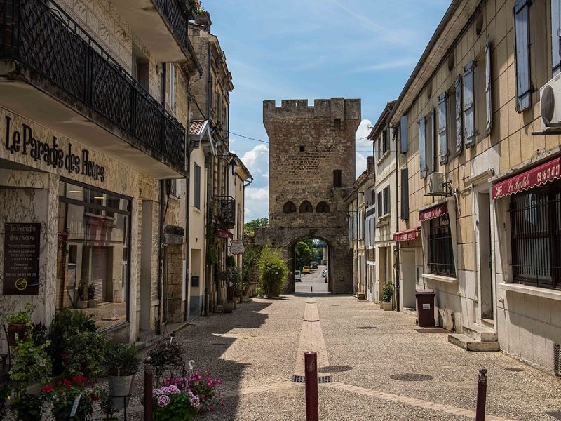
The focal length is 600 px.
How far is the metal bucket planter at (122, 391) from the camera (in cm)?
626.2
